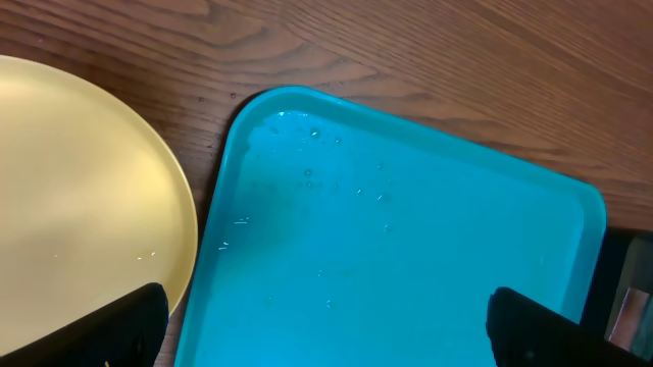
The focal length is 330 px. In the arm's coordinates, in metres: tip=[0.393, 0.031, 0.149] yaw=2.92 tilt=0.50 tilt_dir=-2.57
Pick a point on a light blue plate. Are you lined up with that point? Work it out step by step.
Light blue plate: at (380, 219)
Going straight down, the gripper lands at: (250, 208)
Error right in the picture: about 0.107 m
Error up in the picture: about -0.016 m
Picture right, in the arm's axes = (cos(yaw), sin(yaw)) = (cos(2.92), sin(2.92)) = (-0.976, 0.220)
Picture up, in the arm's axes = (-sin(yaw), cos(yaw)) = (-0.220, -0.976)
Move = error right * picture right + error up * picture up = 0.107 * (-0.976, 0.220) + (-0.016) * (-0.220, -0.976) = (-0.101, 0.039) m
Goal = tip + move = (0.393, 0.031) + (-0.101, 0.039) = (0.292, 0.070) m
Length of the move = sqrt((-0.101)^2 + 0.039^2) = 0.108 m
Lined up (within 0.02 m)? 0.108 >= 0.02, so no
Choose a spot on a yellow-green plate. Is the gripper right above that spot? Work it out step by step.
Yellow-green plate: at (98, 220)
Going straight down, the gripper lands at: (250, 208)
Error right in the picture: about -0.094 m
Error up in the picture: about -0.002 m
Picture right, in the arm's axes = (cos(yaw), sin(yaw)) = (cos(2.92), sin(2.92)) = (-0.976, 0.220)
Picture up, in the arm's axes = (-sin(yaw), cos(yaw)) = (-0.220, -0.976)
Move = error right * picture right + error up * picture up = -0.094 * (-0.976, 0.220) + (-0.002) * (-0.220, -0.976) = (0.092, -0.019) m
Goal = tip + move = (0.393, 0.031) + (0.092, -0.019) = (0.485, 0.012) m
Length of the move = sqrt(0.092^2 + (-0.019)^2) = 0.094 m
Lined up (within 0.02 m)? 0.094 >= 0.02, so no
